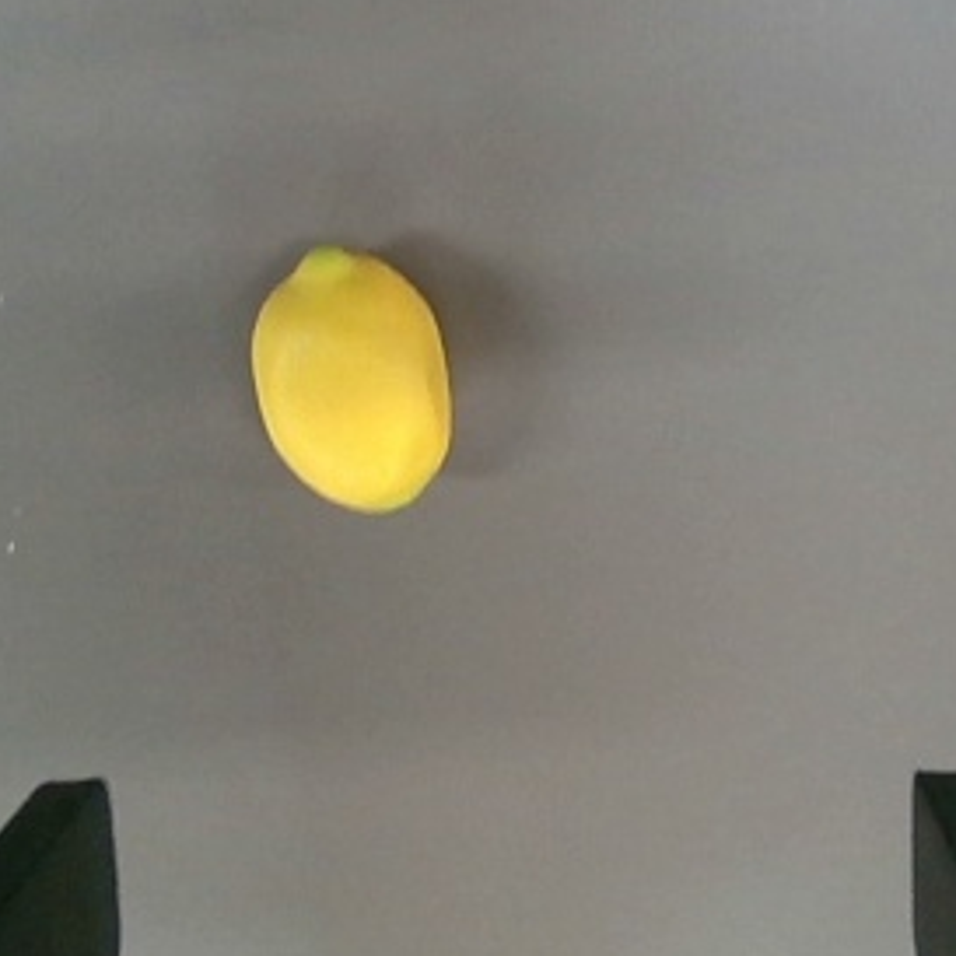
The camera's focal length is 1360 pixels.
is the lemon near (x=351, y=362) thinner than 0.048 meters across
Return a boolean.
False
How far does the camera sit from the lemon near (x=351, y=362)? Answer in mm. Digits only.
430
